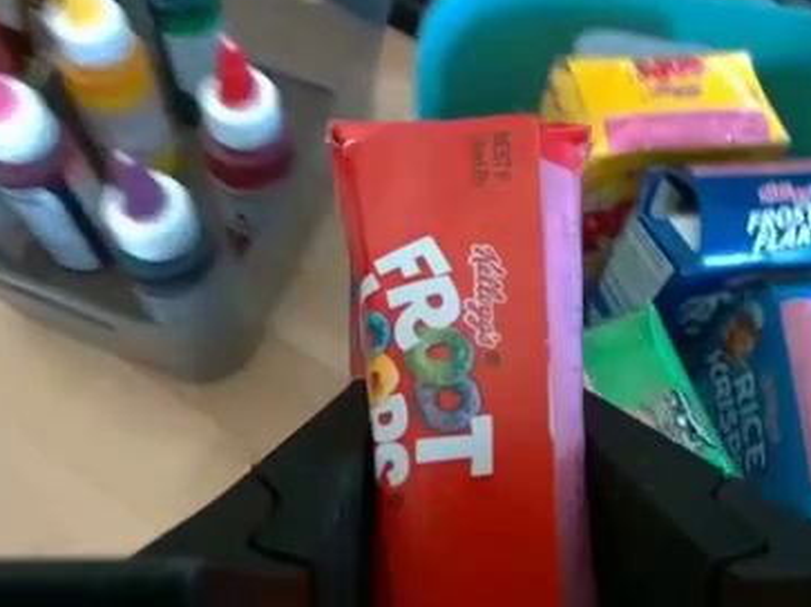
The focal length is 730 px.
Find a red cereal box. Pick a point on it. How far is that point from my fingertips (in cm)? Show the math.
Where the fingertips would meet: pixel (470, 414), depth ≈ 10.9 cm
Red cereal box: pixel (456, 190), depth ≈ 9.1 cm
Forward = object depth − fingertip depth = 9.1 − 10.9 = -1.8 cm
Right of the fingertips ≈ -0.3 cm
Down from the fingertips ≈ -3.1 cm
Straight-line distance = √(forward² + right² + down²) = √((-1.8)² + (-0.3)² + (-3.1)²) = 3.6 cm
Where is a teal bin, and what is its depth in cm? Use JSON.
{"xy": [506, 23], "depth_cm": 28.5}
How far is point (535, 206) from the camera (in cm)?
9.0
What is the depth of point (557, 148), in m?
0.09
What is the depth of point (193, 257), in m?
0.25
